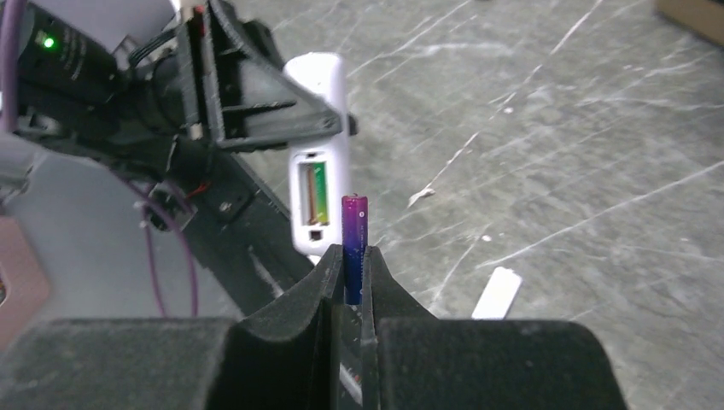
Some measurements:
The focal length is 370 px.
Q1. Checking: how far is the point at (x=270, y=214) from the point at (x=695, y=252), in inches? Spell it out.
A1. seventeen inches

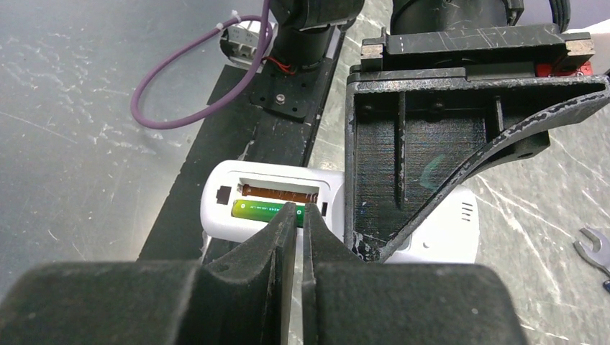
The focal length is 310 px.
Q2. Checking: how far is the point at (x=193, y=206) from the point at (x=590, y=62), in inches? Spell it out.
A2. twelve inches

